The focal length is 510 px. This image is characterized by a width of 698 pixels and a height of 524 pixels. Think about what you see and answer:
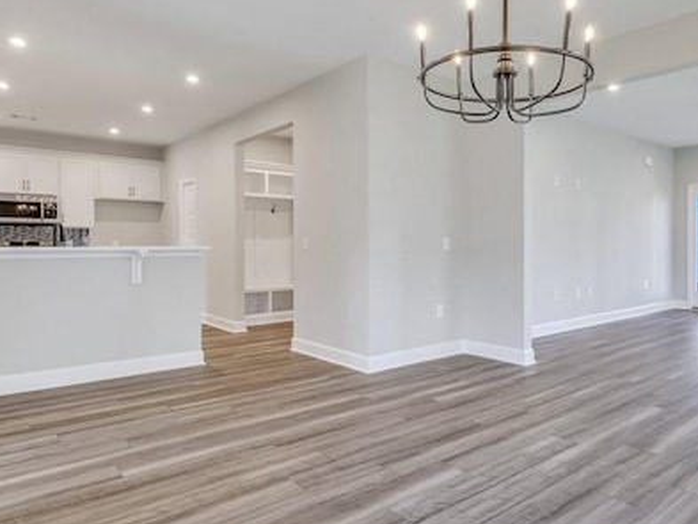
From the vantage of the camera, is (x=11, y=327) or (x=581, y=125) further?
(x=581, y=125)

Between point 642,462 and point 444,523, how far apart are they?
1209 millimetres

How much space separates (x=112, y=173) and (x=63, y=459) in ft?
21.2

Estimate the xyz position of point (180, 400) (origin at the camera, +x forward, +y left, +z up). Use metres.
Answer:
(4.03, 1.20, -1.01)

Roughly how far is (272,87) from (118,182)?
4138 millimetres

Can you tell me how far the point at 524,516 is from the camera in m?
2.11

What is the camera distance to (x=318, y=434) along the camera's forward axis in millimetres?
3170

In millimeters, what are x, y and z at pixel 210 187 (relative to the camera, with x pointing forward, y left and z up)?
(7499, 1871, 1056)

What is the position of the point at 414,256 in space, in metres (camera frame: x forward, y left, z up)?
(4.86, -0.65, 0.06)

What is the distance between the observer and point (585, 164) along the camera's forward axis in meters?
6.55

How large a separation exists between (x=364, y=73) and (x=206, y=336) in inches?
154

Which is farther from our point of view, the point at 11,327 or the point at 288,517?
the point at 11,327

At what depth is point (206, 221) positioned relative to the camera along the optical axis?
759cm

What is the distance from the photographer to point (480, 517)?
212 cm

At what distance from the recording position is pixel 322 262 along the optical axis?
16.8 feet

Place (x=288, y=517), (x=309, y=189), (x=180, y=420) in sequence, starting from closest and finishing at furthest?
(x=288, y=517), (x=180, y=420), (x=309, y=189)

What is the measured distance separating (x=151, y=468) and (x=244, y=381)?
1.67 metres

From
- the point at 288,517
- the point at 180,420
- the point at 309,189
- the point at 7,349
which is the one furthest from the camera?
the point at 309,189

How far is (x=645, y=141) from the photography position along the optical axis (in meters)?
7.44

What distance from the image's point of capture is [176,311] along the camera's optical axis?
200 inches

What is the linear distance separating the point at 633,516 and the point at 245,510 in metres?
1.65

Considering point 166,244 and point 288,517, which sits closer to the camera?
point 288,517

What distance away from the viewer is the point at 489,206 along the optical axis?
4.91 meters
